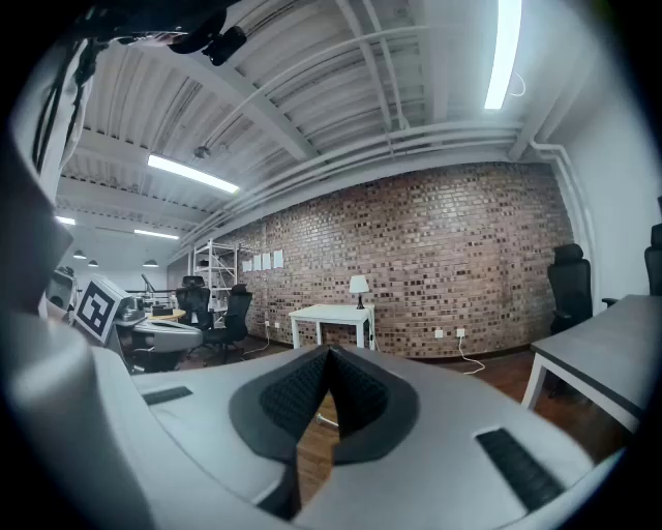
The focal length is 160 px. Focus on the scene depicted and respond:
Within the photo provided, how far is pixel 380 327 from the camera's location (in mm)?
1686

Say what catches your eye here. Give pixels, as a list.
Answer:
- handle (326, 420)

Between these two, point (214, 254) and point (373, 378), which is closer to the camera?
point (373, 378)

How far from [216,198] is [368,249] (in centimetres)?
305.4

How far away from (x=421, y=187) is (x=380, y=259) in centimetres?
98.9

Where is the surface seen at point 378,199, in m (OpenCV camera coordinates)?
(0.575, -0.787, 1.790)

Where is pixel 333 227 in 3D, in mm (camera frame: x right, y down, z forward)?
(31, -477, 2022)

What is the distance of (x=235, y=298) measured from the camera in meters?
2.029

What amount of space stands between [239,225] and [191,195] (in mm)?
1153

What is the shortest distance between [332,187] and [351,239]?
31.89 inches

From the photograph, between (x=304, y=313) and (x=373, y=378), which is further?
(x=304, y=313)

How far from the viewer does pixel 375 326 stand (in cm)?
171.0

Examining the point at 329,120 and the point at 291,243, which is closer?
the point at 329,120

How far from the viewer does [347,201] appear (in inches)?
77.34

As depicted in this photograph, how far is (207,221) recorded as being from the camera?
2726mm

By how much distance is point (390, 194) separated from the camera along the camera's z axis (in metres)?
1.727

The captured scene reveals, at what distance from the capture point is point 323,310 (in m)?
1.681

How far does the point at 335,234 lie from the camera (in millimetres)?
2004
